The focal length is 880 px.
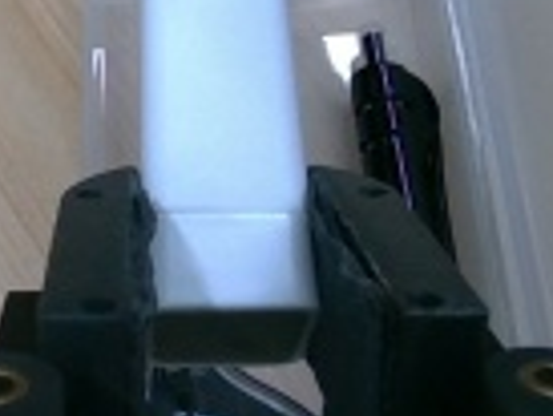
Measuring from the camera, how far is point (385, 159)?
6.77 inches

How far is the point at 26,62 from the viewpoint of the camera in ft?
0.608

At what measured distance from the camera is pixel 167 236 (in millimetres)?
97

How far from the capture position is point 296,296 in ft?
0.314

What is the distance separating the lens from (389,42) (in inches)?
7.50

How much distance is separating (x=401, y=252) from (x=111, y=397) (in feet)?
0.102

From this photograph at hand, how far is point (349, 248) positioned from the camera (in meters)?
0.091

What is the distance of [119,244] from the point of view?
8.5cm

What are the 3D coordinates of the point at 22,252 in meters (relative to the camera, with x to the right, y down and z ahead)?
(-0.051, 0.009, 0.170)

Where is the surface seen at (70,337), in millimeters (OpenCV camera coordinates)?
(-17, 11, 72)

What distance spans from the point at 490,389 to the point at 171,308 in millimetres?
35

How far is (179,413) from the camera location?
14.6 cm

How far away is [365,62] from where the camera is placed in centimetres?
18.1

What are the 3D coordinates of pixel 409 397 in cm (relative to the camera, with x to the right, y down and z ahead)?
(1.1, 1.6, 7.7)
